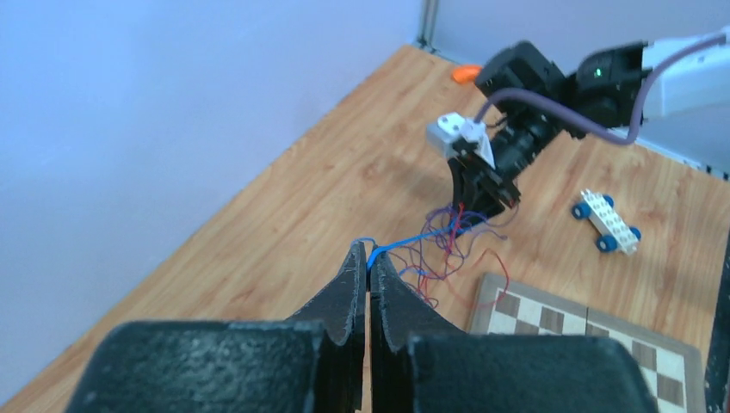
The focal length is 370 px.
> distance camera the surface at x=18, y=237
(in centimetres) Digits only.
36.2
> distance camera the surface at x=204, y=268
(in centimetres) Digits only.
54.3
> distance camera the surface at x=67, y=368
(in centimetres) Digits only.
46.4
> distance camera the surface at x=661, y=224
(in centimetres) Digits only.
61.3
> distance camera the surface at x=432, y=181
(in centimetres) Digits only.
64.5
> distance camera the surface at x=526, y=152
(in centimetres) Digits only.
43.7
